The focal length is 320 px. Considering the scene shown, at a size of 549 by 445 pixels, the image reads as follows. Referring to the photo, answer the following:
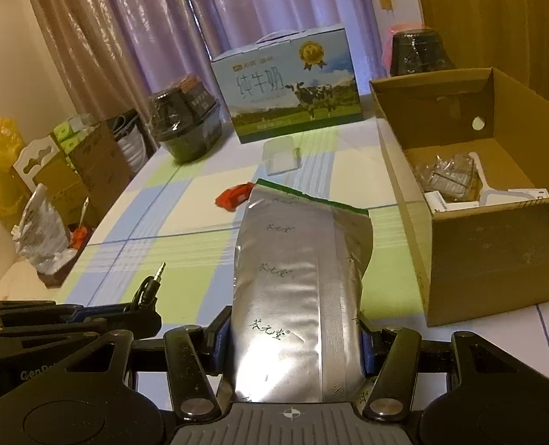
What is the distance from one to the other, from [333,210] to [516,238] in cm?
14.7

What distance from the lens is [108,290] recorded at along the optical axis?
45.2 cm

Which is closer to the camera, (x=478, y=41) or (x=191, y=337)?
(x=191, y=337)

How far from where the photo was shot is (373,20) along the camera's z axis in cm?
122.4

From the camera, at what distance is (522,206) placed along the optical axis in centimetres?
16.6

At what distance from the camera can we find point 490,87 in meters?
0.392

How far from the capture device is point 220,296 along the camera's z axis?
1.234 feet

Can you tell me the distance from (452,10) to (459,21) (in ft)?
0.105

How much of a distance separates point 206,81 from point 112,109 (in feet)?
2.246

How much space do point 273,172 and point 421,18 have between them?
1.749 ft

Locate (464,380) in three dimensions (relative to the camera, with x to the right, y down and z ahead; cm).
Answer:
(4.3, 3.6, 5.8)

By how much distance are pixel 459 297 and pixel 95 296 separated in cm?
49.4

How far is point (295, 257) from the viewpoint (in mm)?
129

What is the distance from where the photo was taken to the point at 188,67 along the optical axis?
1492 millimetres

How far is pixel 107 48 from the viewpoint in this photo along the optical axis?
1434mm

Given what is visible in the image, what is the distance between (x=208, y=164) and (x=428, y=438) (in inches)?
26.46

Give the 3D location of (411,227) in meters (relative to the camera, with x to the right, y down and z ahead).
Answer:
(0.131, 0.004, 0.291)

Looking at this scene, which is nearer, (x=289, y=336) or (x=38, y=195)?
(x=289, y=336)

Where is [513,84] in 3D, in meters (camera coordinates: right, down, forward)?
(0.327, -0.198, 0.327)

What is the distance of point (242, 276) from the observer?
0.414 feet

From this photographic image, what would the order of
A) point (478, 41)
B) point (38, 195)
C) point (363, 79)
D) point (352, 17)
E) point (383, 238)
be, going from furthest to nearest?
1. point (363, 79)
2. point (352, 17)
3. point (38, 195)
4. point (478, 41)
5. point (383, 238)

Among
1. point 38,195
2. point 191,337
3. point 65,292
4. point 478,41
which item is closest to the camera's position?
point 191,337

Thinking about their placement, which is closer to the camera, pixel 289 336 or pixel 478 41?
pixel 289 336
